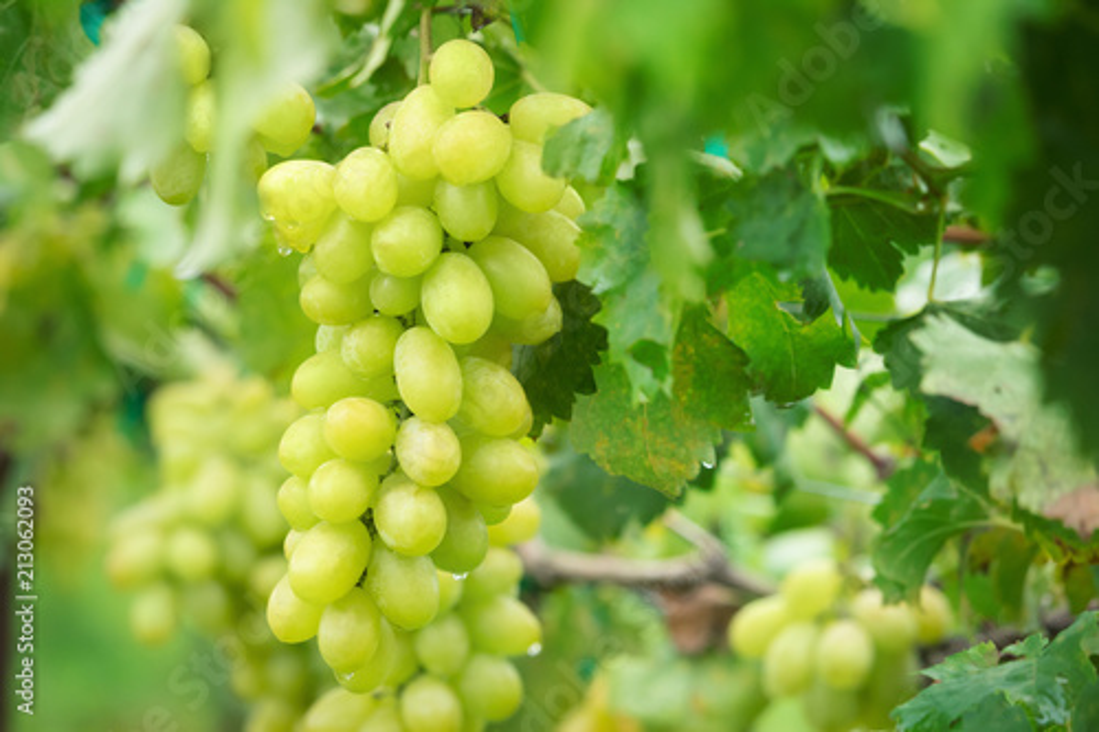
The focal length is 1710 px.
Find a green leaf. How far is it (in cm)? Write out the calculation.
Location: (785, 339)
Opposite edges: (733, 286), (827, 385)
Size in the image = sqrt((827 - 733)^2 + (385 - 286)^2) = 137 px
Real size ≈ 3.9 cm
Depth = focal length * real size / size in the image = 1710 * 3.9 / 137 = 48.7 cm
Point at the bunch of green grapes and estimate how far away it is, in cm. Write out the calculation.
Location: (418, 376)
Opposite edges: (405, 726), (458, 40)
Size in the image = sqrt((458 - 405)^2 + (726 - 40)^2) = 688 px
Real size ≈ 17.4 cm
Depth = focal length * real size / size in the image = 1710 * 17.4 / 688 = 43.2 cm
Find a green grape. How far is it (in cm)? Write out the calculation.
Location: (427, 374)
Opposite edges: (412, 328), (442, 420)
Size in the image = sqrt((442 - 412)^2 + (420 - 328)^2) = 97 px
Real size ≈ 2.4 cm
Depth = focal length * real size / size in the image = 1710 * 2.4 / 97 = 42.3 cm
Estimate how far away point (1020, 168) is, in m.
0.326
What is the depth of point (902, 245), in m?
0.494
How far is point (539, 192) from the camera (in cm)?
42.0
